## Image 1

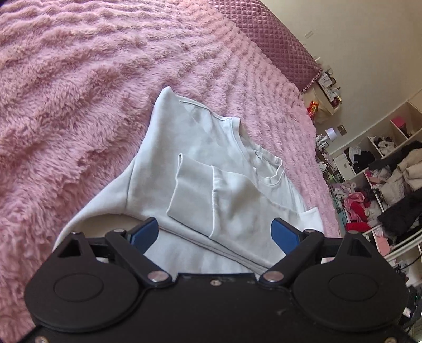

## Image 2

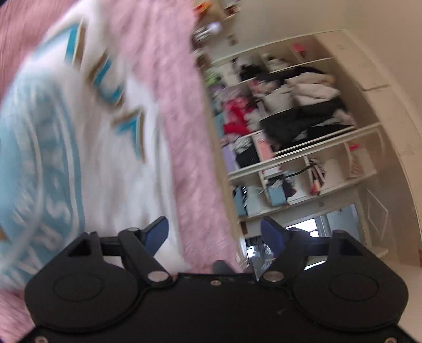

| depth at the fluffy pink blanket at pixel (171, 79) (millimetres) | 431 |
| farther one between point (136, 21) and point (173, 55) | point (173, 55) |
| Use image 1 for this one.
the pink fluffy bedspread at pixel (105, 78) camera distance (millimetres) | 225 |
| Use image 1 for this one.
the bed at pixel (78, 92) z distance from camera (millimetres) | 183 |
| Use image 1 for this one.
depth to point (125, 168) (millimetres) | 207 |
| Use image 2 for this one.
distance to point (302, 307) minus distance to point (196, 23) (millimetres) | -1064 |
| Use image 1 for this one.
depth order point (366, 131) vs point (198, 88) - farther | point (366, 131) |
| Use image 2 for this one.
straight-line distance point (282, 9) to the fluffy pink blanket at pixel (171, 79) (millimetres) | 2490 |
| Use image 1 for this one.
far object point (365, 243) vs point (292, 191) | point (292, 191) |
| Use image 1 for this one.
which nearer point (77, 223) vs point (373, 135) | point (77, 223) |
